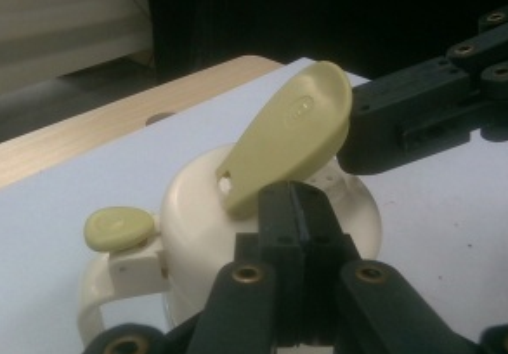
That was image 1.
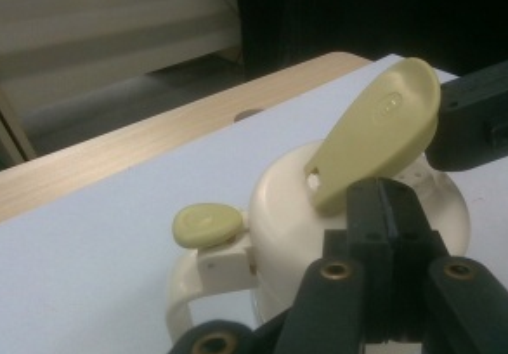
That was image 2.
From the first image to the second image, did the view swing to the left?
yes
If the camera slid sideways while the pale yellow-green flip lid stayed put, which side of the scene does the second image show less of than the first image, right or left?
right
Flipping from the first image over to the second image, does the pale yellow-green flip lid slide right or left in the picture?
right
